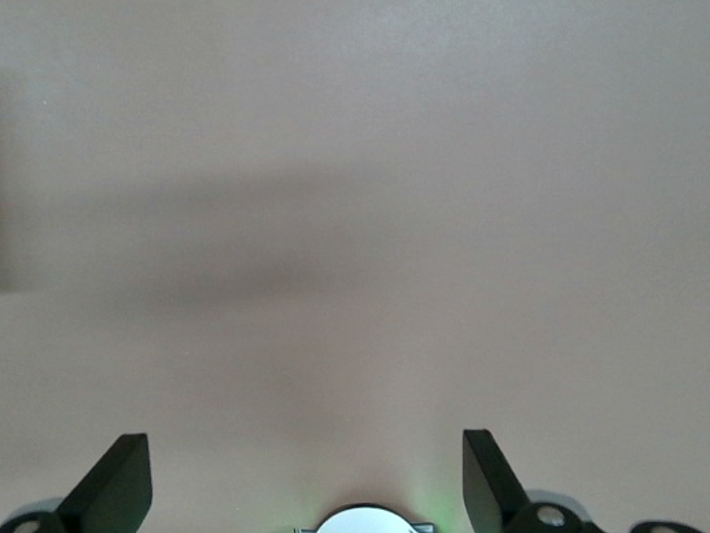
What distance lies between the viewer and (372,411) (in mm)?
674

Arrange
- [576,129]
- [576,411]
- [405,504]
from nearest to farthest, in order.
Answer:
1. [576,129]
2. [576,411]
3. [405,504]

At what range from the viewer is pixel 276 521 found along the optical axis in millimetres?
732

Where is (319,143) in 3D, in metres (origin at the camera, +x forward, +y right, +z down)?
(0.568, -0.039, -0.132)

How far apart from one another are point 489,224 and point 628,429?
0.329 meters

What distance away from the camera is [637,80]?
0.546m

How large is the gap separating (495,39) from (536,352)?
1.183 feet

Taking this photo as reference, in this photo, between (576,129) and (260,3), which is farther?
(576,129)

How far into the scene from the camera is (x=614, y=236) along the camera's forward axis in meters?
0.600

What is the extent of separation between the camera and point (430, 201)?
1.928ft

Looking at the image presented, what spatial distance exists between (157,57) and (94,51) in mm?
66

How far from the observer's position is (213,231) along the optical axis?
599 millimetres

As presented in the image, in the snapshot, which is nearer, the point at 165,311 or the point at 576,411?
the point at 165,311

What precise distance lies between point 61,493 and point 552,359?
67.3 cm

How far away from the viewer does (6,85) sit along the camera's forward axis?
1.795 ft

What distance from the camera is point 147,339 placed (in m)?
0.643

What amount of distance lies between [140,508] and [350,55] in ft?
1.598

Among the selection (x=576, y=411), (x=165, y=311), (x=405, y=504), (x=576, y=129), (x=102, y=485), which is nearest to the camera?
(x=102, y=485)

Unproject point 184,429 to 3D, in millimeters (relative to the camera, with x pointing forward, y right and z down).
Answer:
(684, -219, 209)

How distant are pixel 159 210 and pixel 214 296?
0.117 meters

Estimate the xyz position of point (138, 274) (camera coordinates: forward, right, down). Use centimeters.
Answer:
(61.6, -25.4, 0.9)

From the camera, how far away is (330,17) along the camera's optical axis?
0.527 metres

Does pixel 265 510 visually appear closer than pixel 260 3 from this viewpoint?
No
